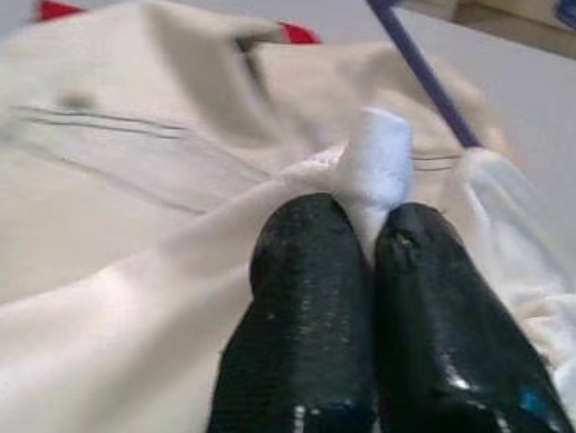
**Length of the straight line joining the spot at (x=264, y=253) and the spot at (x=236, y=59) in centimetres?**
23.0 centimetres.

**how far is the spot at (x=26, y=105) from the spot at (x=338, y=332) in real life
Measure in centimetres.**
24.6 centimetres.

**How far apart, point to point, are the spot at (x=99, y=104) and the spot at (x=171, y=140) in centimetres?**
3.8 centimetres.

